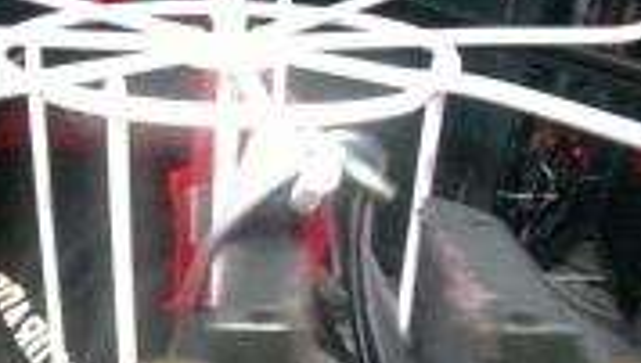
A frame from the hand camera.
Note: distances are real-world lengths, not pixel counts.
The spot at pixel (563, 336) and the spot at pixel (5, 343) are 347 mm apart.
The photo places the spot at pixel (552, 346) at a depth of 75 mm.
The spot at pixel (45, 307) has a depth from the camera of 378 mm.
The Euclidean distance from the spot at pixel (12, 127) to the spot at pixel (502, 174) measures 1446 mm.
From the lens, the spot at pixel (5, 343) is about 368 mm away.
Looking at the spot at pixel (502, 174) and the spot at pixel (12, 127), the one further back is the spot at pixel (502, 174).
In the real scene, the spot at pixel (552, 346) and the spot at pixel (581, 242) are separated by 2244 mm, point to point.
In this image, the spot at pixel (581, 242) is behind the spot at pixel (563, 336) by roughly 2127 mm.
